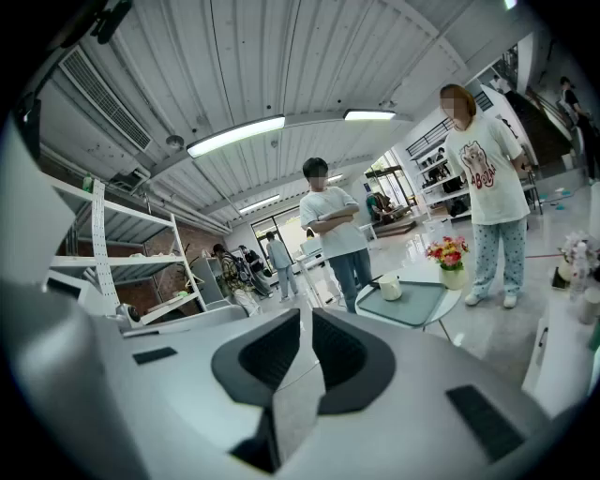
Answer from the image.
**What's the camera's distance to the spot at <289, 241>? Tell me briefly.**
It's about 4.34 m away.

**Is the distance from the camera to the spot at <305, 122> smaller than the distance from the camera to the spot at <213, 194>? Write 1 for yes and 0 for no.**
1

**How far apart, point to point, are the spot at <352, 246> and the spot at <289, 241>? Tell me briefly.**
They're about 3.41 m apart.

